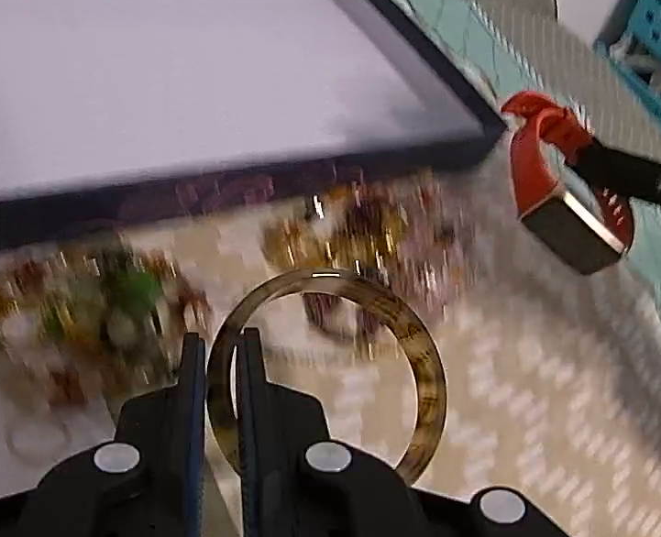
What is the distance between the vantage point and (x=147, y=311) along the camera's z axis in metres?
0.17

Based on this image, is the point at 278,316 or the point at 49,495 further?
the point at 278,316

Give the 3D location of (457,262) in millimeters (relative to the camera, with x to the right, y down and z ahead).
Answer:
(56, -2, 243)

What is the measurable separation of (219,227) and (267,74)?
0.11m

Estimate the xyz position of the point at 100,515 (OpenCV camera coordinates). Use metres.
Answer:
(-0.029, 0.034, 0.065)

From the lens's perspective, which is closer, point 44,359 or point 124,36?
point 44,359

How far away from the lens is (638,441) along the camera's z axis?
0.23 m

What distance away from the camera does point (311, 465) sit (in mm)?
79

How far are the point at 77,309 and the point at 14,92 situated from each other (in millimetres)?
112

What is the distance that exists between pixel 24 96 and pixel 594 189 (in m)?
0.25

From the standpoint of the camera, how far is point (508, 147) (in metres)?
0.33

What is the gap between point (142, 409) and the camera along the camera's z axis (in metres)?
0.09

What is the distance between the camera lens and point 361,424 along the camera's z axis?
18.1 cm

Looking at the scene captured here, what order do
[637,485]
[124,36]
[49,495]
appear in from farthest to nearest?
1. [124,36]
2. [637,485]
3. [49,495]

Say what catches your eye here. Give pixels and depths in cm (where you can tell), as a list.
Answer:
- dark blue tray [122, 200]: 17.1 cm
- tortoiseshell bangle [411, 356]
- watch [541, 169]: 19.1 cm

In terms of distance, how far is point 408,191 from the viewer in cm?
24.7

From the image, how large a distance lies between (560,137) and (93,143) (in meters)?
0.19

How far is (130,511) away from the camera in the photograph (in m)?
0.07
